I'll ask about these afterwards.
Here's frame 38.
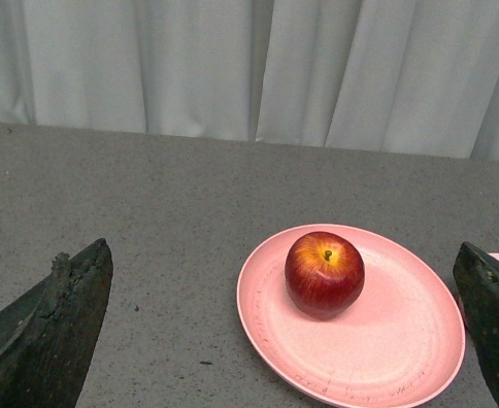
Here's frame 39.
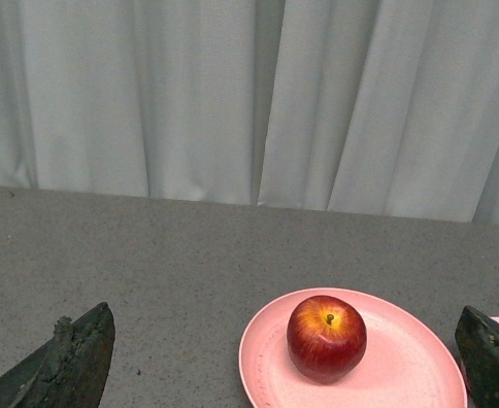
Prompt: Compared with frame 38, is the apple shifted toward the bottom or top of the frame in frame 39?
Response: bottom

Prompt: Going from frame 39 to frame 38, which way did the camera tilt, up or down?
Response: down

